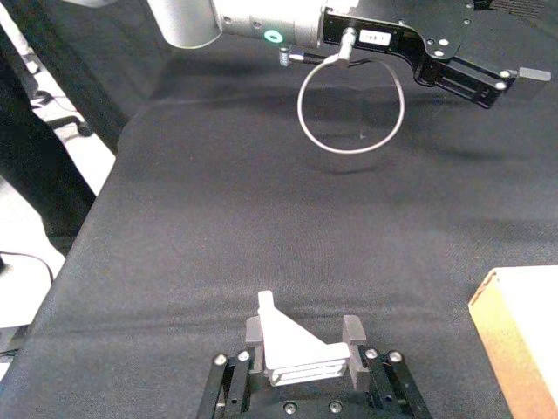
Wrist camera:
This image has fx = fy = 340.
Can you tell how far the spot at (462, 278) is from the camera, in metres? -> Around 0.223 metres
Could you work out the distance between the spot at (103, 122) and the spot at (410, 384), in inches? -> Around 42.2 inches
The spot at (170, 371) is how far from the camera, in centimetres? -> Around 19.2 centimetres
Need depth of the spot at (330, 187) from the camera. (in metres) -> Around 0.286 metres
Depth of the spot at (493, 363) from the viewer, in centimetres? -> Around 18.4 centimetres
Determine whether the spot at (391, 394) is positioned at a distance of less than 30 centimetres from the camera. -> Yes
